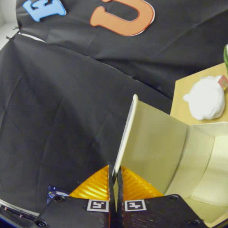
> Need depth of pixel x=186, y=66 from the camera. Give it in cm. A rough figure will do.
58 cm
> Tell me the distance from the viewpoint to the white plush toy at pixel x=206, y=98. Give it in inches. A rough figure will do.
13 in
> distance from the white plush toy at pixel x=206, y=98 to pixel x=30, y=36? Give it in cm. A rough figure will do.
137 cm
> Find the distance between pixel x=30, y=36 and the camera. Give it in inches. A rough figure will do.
28 in
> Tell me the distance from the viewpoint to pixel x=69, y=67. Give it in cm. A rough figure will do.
81 cm
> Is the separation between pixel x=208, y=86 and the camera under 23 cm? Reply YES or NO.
NO
